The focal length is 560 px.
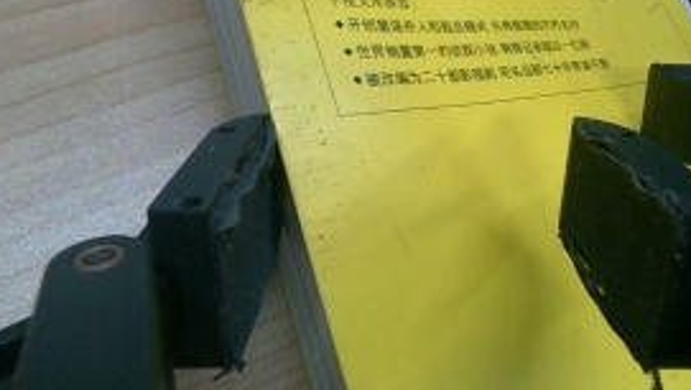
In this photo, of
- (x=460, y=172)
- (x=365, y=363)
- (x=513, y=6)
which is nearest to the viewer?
(x=365, y=363)

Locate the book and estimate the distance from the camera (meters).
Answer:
[460, 115], 0.117 meters

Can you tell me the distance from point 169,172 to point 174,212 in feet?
0.158

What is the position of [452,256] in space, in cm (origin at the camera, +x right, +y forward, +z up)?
(1.8, 9.4, -1.0)

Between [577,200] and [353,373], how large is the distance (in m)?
0.047

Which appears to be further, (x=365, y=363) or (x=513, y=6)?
(x=513, y=6)

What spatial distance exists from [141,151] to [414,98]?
5.7 centimetres

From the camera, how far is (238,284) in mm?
77

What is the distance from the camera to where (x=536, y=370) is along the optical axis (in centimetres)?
9.1

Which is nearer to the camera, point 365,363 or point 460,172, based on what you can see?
point 365,363

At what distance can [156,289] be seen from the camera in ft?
0.224

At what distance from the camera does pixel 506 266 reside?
9.7cm

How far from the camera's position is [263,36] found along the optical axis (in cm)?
10.6

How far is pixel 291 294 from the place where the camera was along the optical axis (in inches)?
4.23

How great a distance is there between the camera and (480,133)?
0.385 feet

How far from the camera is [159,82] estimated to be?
4.78 inches

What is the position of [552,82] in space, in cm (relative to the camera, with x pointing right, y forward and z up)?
(5.1, 13.1, 2.7)

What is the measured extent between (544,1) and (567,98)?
0.030 meters
